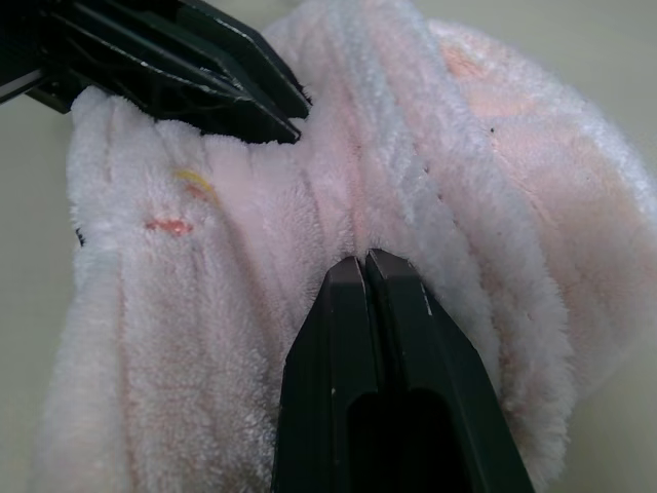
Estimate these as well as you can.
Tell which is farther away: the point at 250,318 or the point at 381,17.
the point at 381,17

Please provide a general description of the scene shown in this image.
A soft, fluffy, pale pink cloth lies bunched in folds on a plain, light-coloured surface. Two black grippers touch the cloth, one reaching in from the upper left and the other from the bottom of the view. A few small reddish and yellow marks are visible on the left side of the fabric.

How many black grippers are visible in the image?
Two grippers.

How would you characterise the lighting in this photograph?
Rather dim and muted.

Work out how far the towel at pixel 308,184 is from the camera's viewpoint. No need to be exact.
about 10 cm

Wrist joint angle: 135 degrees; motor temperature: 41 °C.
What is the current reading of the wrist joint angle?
135 degrees.

